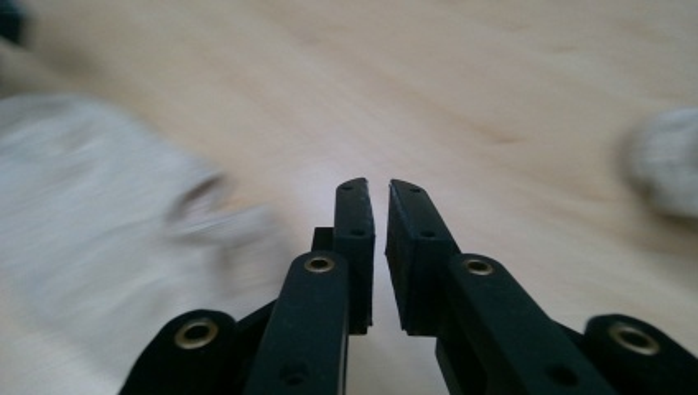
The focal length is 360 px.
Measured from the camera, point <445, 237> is 74 millimetres away.
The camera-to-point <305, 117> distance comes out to 187 millimetres.
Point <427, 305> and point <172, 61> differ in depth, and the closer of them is point <427, 305>.
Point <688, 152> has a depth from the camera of 178 millimetres.
